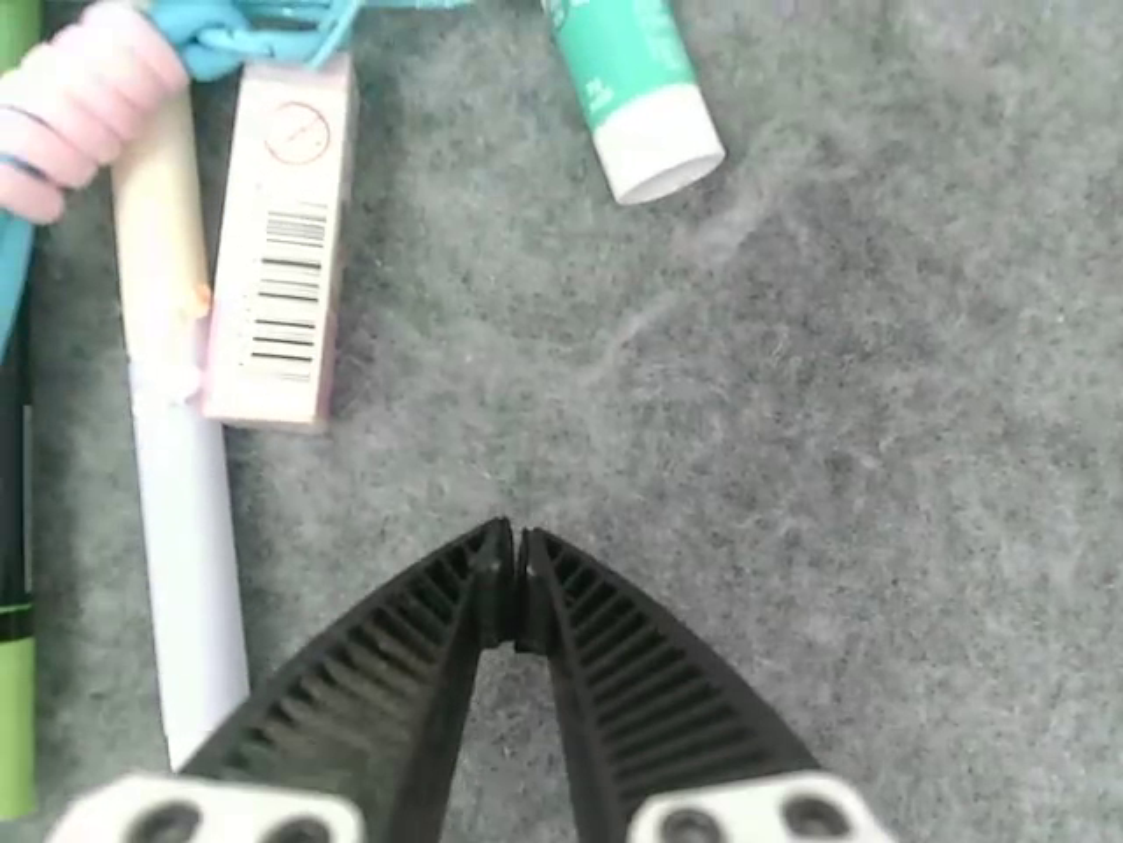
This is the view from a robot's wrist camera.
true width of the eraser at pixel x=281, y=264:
2.0cm
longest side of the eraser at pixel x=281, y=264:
6.4cm
